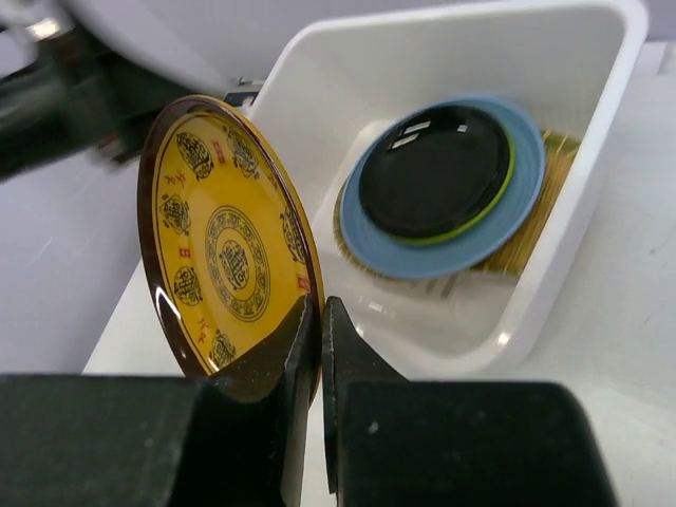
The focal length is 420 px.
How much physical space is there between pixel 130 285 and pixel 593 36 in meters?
0.80

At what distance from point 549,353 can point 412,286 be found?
14.4 centimetres

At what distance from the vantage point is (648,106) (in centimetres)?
38.7

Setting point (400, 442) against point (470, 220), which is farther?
point (470, 220)

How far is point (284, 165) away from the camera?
495 mm

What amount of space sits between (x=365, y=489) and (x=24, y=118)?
327 mm

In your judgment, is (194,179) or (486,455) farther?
(194,179)

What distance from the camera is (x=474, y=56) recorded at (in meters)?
0.36

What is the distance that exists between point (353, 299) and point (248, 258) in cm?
30.0

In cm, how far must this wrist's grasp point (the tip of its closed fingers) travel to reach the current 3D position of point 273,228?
3.9

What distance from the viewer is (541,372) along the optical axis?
1.166 ft

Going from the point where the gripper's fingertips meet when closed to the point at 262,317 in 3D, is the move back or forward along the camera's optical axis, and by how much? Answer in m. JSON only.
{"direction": "forward", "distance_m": 0.035}

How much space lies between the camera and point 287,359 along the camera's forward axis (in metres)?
0.09

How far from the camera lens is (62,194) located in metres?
0.72

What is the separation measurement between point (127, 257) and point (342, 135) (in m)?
0.54

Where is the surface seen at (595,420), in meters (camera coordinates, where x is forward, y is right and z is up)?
(0.322, 0.202, -0.127)

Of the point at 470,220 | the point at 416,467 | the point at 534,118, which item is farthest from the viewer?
the point at 534,118

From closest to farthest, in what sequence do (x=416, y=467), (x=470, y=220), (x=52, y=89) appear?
(x=416, y=467), (x=52, y=89), (x=470, y=220)

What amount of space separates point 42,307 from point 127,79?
0.66 metres

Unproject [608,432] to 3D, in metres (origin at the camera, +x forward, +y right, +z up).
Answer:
(0.315, 0.208, -0.133)

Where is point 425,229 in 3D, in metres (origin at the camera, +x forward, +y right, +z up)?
(0.364, 0.076, 0.026)

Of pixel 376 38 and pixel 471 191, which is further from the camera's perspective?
pixel 376 38

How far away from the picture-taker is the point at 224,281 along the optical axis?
20.2cm

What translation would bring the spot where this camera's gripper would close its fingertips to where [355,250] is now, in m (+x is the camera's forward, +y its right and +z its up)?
(0.251, 0.023, 0.025)

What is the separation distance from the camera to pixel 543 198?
0.36 m

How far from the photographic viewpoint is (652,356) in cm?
31.7

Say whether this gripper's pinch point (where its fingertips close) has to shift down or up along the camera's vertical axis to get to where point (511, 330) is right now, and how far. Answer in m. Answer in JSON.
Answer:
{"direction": "down", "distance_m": 0.022}
